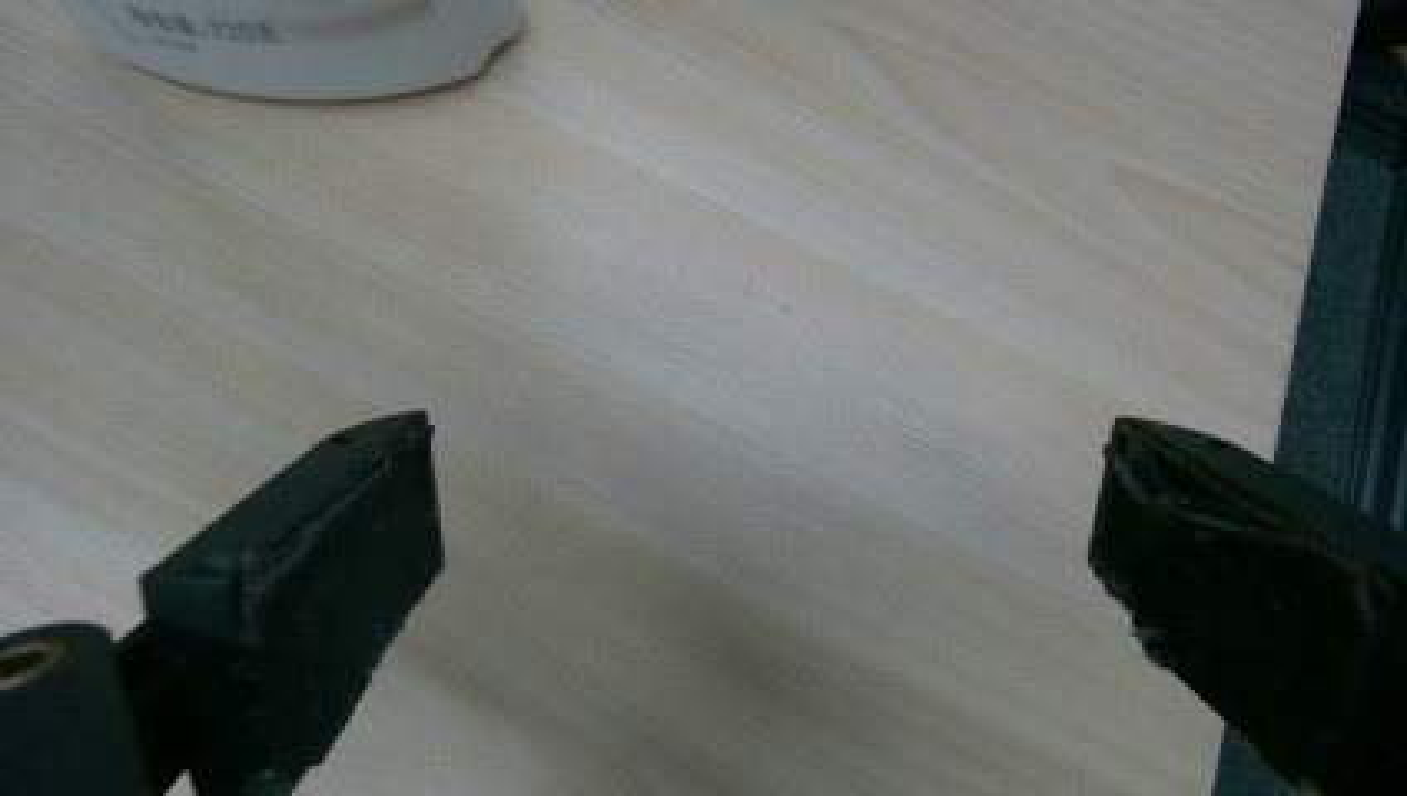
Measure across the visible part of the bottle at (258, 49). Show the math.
True span ≈ 8.9 cm
Edges: (101, 49), (496, 49)
Span in pixels = 496 - 101 = 395 px
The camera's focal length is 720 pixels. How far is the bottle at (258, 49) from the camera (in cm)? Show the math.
Depth = focal length · true span / span in pixels = 720 · 8.9 / 395 = 16.2 cm
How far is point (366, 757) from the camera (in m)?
0.131
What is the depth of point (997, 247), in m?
0.184
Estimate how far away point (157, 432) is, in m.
0.145
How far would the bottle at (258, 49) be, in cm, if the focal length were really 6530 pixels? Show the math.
Depth = focal length · true span / span in pixels = 6530 · 8.9 / 395 = 147.1 cm
